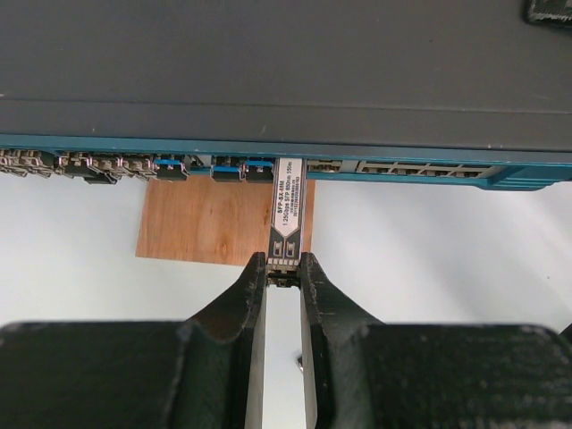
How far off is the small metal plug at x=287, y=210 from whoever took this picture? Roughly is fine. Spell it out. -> one hundred thirty-eight millimetres
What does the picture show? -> A gripper holds a labelled module at the front of a dark grey and teal network device, with a brown board on the white surface below.
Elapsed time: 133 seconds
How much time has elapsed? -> 133 seconds have elapsed.
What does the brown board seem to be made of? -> It seems to be made of wood.
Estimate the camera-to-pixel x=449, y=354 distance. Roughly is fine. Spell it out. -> thirty-two millimetres
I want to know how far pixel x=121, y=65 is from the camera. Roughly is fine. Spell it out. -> one hundred fifty-two millimetres
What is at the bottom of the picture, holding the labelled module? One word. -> Gripper
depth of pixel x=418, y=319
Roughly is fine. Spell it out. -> four hundred twenty-three millimetres
